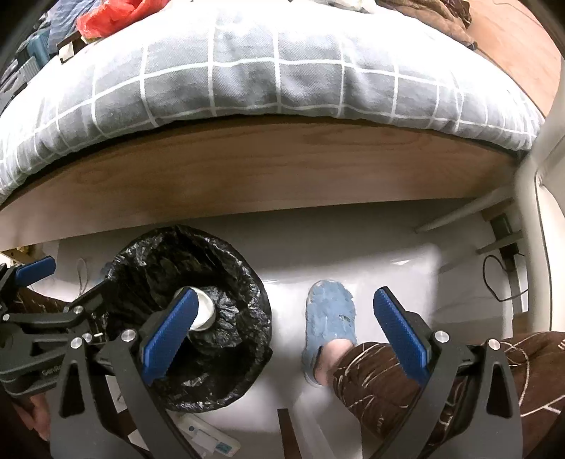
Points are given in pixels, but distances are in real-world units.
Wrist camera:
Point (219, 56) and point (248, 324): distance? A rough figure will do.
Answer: 293 millimetres
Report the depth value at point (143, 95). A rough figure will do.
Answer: That's 104 millimetres.
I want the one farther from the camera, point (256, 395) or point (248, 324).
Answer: Point (256, 395), by depth.
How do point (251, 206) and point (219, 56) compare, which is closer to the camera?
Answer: Point (219, 56), I think.
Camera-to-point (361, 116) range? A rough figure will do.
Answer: Around 156 millimetres.
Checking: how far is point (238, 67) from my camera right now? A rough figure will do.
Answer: I'd estimate 113 millimetres.
